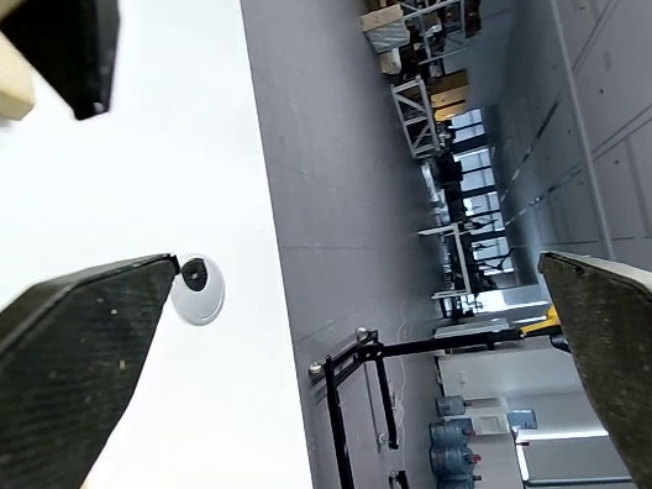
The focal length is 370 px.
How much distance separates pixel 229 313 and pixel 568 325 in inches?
10.34

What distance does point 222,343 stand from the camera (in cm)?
29.2

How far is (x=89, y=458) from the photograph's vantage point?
68 millimetres

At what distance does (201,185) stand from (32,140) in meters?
0.123

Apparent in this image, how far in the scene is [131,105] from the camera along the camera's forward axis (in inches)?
10.32

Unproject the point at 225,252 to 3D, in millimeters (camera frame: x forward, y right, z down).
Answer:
(319, -84, 7)

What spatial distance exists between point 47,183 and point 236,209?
15.9 cm

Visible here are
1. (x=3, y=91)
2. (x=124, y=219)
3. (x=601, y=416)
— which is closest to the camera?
(x=601, y=416)

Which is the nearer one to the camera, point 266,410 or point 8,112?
point 8,112

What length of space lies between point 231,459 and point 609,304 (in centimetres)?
27.9

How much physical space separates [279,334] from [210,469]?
13.3 cm

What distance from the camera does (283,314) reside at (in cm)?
37.9

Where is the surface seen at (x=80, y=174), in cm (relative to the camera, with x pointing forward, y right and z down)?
(21.6, -13.5, -3.9)

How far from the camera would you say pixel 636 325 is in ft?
0.198

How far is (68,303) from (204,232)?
0.808 feet

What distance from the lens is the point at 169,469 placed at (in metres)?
0.227

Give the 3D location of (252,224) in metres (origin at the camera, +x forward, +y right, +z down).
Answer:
(0.366, -0.070, -0.020)

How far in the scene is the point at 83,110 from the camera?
81mm

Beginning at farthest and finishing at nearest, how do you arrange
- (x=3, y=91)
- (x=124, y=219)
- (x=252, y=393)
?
(x=252, y=393) > (x=124, y=219) > (x=3, y=91)

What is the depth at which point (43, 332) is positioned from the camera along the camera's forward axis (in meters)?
0.056

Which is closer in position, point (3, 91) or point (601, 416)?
point (601, 416)

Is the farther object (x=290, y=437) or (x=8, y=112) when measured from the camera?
(x=290, y=437)

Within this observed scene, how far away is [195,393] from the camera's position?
25.7 cm
